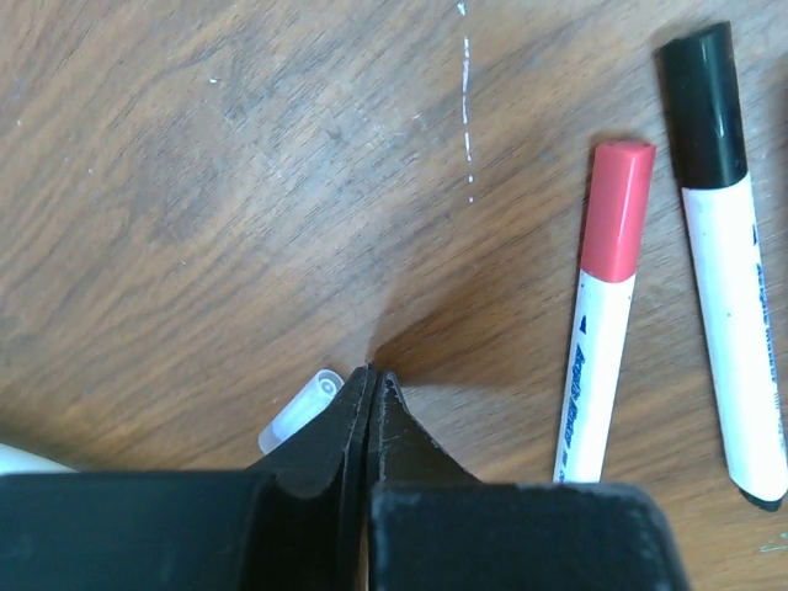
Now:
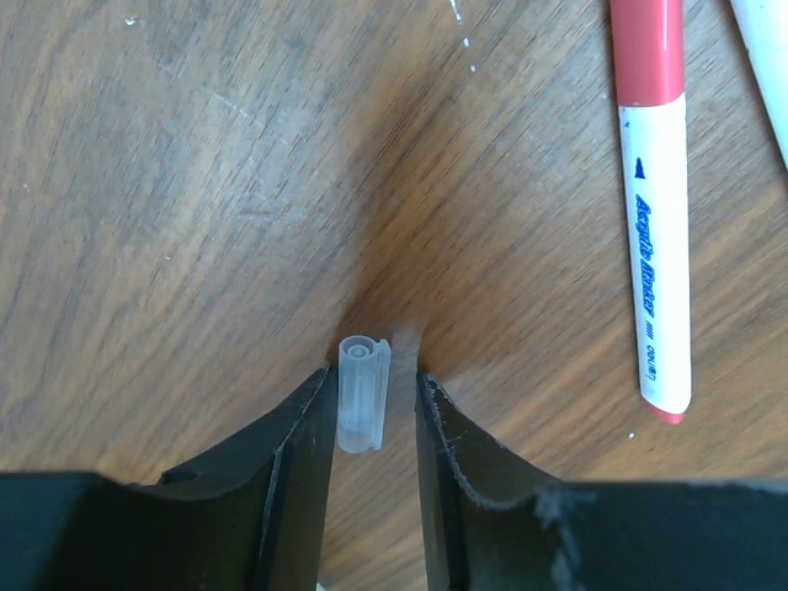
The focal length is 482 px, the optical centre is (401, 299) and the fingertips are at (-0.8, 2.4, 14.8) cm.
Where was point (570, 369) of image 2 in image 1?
[494, 467]
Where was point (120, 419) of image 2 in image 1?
[100, 377]
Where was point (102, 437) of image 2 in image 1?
[80, 388]
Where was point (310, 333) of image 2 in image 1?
[281, 362]
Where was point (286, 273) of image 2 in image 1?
[275, 307]
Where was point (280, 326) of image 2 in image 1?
[258, 348]
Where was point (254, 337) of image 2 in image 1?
[234, 349]
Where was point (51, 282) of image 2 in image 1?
[83, 249]
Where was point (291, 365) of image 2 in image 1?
[257, 382]
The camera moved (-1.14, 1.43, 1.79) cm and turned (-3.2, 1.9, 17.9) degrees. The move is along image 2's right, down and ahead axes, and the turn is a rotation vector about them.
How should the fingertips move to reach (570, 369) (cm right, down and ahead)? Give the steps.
Same point in image 1: (494, 467)
Lens distortion: small
With the camera's turn undone = (494, 467) rotated by (3.2, -1.9, -17.9) degrees = (518, 404)
Disparity in x = 518 - 570 = -52 px
Pixels from centre = 518 - 401 = 117 px
Depth = (focal length * move right - pixels from centre * move ahead) / disparity = (482 * (-1.14) - 117 * 1.79) / (-52) = (-549.48 - 209.43) / (-52) = -758.91 / (-52) = 14.6 cm
Right of the camera = (x - centre x) * depth / focal length = (570 - 401) * 14.6 / 482 = 5.1 cm
Down from the camera = (y - centre y) * depth / focal length = (369 - 299) * 14.6 / 482 = 2.1 cm
From the fingertips = (right, down, depth) - fingertips = (5.1, 2.1, 14.6) - (-0.8, 2.4, 14.8) = (5.9, -0.3, -0.2) cm
Is that point where the fingertips would close? no
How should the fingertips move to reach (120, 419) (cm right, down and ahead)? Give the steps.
Same point in image 1: (100, 377)
Lens distortion: small
With the camera's turn undone = (100, 377) rotated by (3.2, -1.9, -17.9) degrees = (117, 443)
Disparity in y = 443 - 419 = 24 px
Pixels from centre = 443 - 299 = 144 px
Depth = (focal length * move down - pixels from centre * move ahead) / disparity = (482 * 1.43 - 144 * 1.79) / 24 = (689.26 - 257.76) / 24 = 431.5 / 24 = 18.0 cm
Right of the camera: about -10.7 cm
Down from the camera: about 4.5 cm
From the fingertips = (right, down, depth) - fingertips = (-10.7, 4.5, 18.0) - (-0.8, 2.4, 14.8) = (-9.9, 2.1, 3.2) cm
Is that point where the fingertips would close? no
